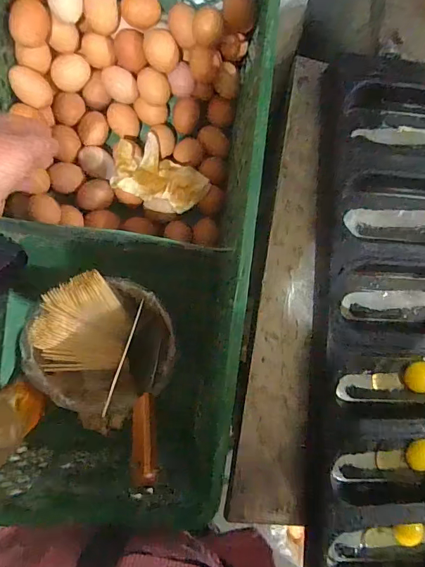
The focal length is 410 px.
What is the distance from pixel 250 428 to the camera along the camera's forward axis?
1.498 ft

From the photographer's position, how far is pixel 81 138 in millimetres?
595

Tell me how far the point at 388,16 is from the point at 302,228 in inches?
11.50

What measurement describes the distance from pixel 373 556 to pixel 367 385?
0.20 meters

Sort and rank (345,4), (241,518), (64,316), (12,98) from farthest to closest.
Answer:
(345,4), (12,98), (64,316), (241,518)

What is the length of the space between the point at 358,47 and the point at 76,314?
20.63 inches

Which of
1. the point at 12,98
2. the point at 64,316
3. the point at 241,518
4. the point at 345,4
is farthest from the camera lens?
the point at 345,4

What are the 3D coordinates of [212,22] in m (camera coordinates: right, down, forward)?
(0.002, -0.314, 0.521)

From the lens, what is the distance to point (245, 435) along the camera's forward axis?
0.46m

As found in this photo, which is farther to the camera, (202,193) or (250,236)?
(202,193)

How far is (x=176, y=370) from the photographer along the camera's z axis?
63.1cm

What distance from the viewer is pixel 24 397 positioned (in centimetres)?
50.0

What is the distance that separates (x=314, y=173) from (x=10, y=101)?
1.277 ft

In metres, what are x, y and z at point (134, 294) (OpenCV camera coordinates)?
(-0.096, 0.016, 0.516)

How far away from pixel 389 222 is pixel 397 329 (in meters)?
0.13

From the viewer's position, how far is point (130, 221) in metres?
0.60

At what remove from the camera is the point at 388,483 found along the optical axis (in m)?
0.46

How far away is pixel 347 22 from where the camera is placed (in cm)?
64.5

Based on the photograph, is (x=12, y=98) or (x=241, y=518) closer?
(x=241, y=518)

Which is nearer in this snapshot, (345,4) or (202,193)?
(202,193)

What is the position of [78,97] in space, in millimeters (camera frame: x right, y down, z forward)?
(-185, -256, 599)

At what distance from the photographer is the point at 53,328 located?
494 millimetres

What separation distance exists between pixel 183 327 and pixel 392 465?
349mm
